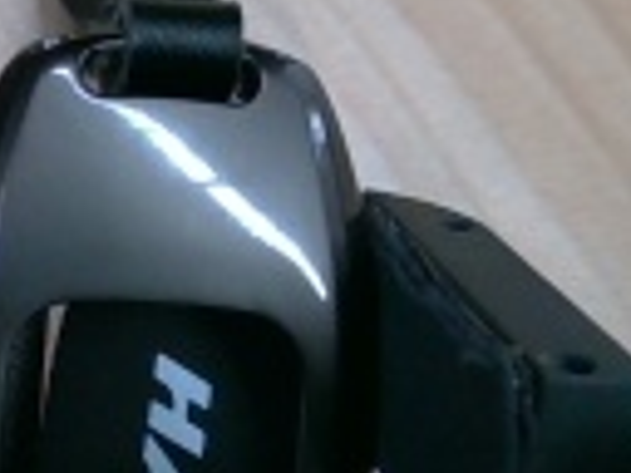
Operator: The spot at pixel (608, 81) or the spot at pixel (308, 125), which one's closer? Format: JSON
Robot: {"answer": "spot at pixel (308, 125)"}
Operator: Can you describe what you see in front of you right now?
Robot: I see a close-up of a shiny, dark grey item that looks like a key fob, with a black strap looped through its top and pale lettering on a black area below. A dark, angular part, probably my gripper, is right beside it on the right. The background is a pale surface with a wood-like grain.
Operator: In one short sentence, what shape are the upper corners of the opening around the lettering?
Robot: The upper corners of the opening are rounded.
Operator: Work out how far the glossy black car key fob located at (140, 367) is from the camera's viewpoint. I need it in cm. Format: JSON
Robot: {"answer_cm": 8.4}
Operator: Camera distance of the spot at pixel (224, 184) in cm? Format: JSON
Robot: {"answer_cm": 8.8}
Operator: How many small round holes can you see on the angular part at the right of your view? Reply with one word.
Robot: Two
